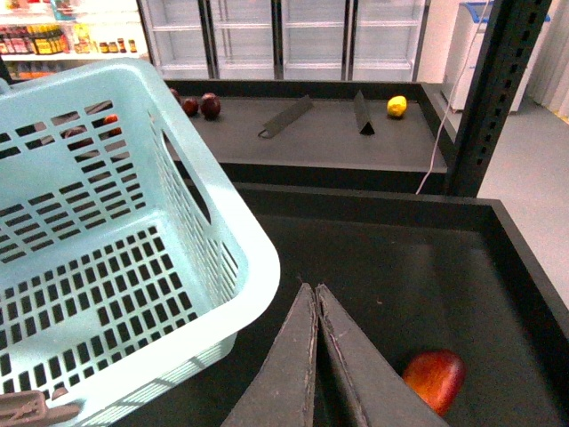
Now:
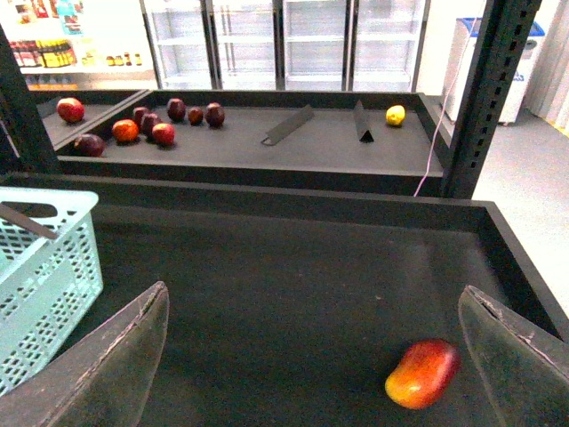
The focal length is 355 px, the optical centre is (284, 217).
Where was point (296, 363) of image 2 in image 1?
hidden
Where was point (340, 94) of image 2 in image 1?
[339, 84]
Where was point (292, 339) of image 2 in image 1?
hidden
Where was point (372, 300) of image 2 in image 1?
[373, 304]
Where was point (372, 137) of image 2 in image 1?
[372, 129]
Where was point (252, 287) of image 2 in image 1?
hidden
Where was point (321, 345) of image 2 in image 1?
hidden
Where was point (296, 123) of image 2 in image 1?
[294, 114]
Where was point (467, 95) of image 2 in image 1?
[474, 89]
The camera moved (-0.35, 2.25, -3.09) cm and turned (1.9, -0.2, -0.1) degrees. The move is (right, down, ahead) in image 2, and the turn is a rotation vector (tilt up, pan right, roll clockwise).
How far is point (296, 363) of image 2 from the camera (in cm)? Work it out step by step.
Same point in image 1: hidden, so can't triangulate
Depth: about 52.0 cm
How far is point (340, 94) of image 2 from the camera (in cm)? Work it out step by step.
Same point in image 1: (339, 84)
Lens distortion: small
With the camera's turn undone = (339, 84) rotated by (-1.9, 0.2, 0.1) degrees = (340, 97)
Parallax in y = 97 - 94 = 3 px, too small to triangulate
Depth: about 147.3 cm
